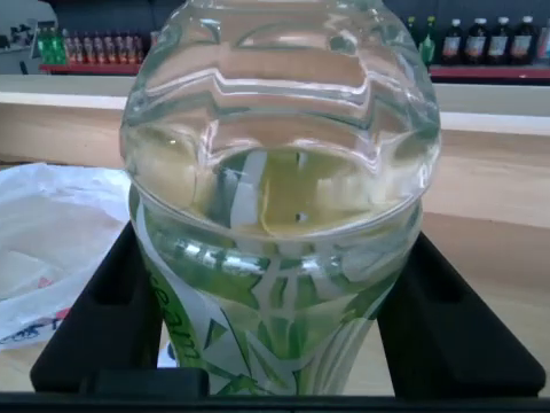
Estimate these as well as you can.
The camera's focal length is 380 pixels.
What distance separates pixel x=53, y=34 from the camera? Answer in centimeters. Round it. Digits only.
200
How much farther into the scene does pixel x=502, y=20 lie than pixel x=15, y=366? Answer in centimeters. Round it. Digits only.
134
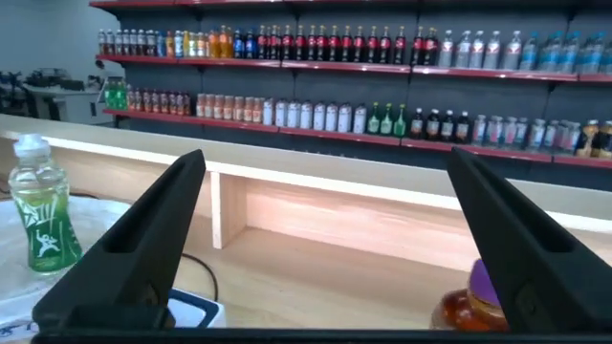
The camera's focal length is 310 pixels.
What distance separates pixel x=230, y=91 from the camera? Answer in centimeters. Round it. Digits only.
231
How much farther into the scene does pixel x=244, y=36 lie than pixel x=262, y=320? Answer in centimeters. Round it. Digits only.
164
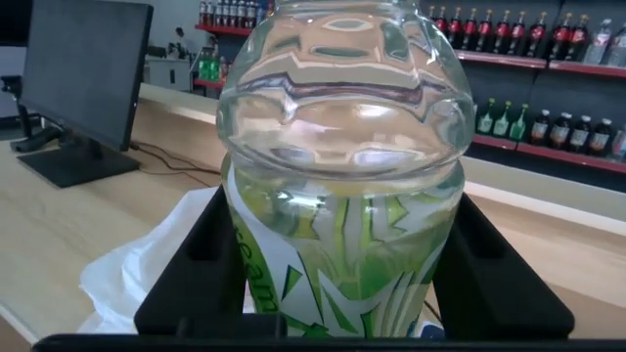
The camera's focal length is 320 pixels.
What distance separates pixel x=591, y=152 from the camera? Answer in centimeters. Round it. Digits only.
159
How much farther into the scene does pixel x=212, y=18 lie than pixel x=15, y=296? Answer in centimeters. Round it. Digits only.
183
